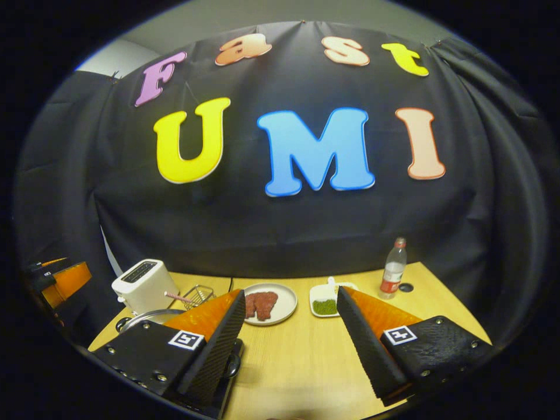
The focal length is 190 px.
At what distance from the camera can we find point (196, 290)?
1.691 ft

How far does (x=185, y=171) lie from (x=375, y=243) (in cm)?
74.3

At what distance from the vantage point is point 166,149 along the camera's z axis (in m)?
0.593

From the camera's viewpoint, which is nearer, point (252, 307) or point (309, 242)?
point (252, 307)

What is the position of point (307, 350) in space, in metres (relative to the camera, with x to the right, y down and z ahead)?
(0.061, 0.384, 0.326)

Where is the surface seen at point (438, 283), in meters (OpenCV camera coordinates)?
(0.554, 0.288, 0.431)

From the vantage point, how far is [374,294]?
1.612ft

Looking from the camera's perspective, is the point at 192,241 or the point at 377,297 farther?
the point at 192,241

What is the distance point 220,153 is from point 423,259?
35.52 inches

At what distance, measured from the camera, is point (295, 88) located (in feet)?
1.743

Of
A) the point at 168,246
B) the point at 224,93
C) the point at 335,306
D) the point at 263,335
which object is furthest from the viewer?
the point at 168,246

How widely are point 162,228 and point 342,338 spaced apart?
2.535 feet

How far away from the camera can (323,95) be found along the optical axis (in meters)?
0.524

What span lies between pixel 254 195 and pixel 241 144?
197 millimetres

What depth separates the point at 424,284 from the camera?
45.1cm

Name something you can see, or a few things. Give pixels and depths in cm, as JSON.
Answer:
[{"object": "divided dish", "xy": [325, 303], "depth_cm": 48.3}, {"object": "bottle", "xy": [394, 268], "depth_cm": 43.4}, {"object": "toaster", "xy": [144, 286], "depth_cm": 40.5}]

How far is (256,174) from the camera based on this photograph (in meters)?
0.588

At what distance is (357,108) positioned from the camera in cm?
51.3
